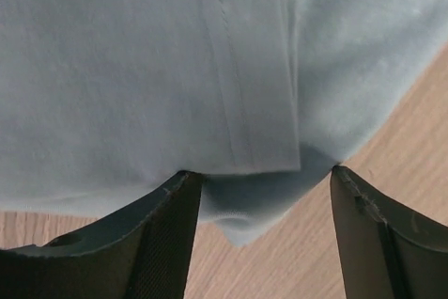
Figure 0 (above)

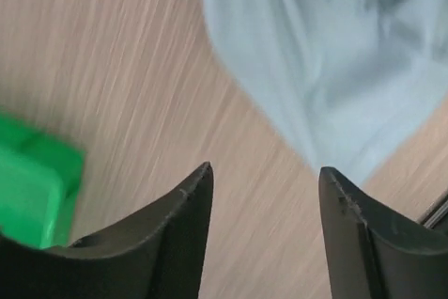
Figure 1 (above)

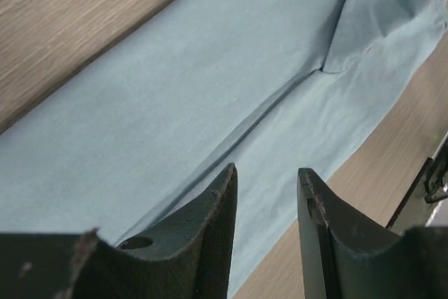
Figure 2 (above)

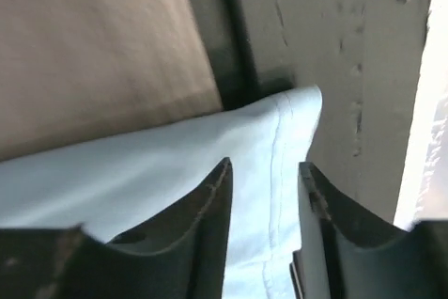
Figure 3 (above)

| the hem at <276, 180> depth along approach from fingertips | 30 millimeters |
